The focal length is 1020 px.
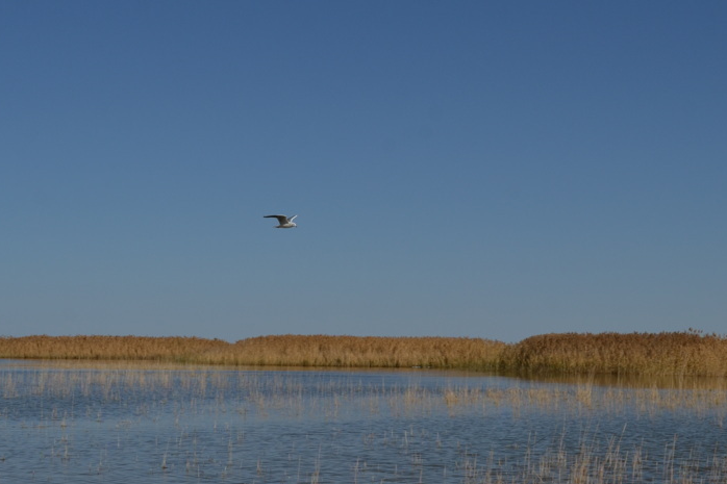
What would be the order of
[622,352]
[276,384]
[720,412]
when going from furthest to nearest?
[622,352] > [276,384] > [720,412]

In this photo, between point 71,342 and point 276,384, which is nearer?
point 276,384

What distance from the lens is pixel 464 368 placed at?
169 ft

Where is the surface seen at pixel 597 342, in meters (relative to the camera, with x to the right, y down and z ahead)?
(10.68, 4.63, 46.21)

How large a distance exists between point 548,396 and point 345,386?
8436 millimetres

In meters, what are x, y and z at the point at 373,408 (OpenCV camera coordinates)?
(0.24, 4.11, 24.96)

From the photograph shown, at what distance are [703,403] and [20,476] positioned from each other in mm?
17770

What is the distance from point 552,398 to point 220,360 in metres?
32.1

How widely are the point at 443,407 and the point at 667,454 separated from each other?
31.4ft

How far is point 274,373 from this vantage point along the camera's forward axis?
44.1 m

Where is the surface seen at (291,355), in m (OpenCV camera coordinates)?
(-3.85, 6.07, 54.18)

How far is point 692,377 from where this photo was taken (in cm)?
3905

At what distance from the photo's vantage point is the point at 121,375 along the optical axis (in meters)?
39.1

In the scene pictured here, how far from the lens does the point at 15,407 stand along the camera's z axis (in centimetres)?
2478

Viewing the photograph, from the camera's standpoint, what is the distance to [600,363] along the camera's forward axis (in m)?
44.3

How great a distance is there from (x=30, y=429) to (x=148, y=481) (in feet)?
24.5

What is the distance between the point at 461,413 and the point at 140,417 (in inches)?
284

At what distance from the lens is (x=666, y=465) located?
48.7ft

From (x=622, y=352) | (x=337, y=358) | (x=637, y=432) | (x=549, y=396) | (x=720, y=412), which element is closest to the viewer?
(x=637, y=432)

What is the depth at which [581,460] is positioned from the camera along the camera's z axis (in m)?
15.0

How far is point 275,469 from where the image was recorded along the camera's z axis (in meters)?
14.3

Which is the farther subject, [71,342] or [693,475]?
[71,342]

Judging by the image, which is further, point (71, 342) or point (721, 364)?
point (71, 342)
